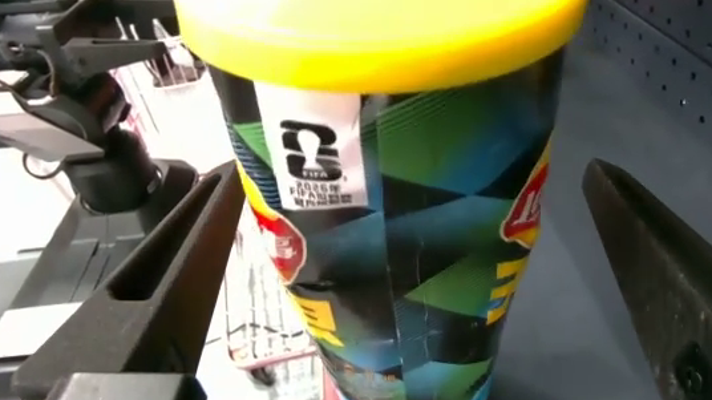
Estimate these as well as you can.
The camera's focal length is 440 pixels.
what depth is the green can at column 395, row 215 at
8.2 centimeters
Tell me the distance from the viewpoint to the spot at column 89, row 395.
6.4 centimeters
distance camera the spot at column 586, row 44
45.5 centimeters
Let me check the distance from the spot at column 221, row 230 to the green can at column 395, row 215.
4.7 centimeters
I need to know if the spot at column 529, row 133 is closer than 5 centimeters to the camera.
no
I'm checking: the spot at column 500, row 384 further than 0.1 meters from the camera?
yes
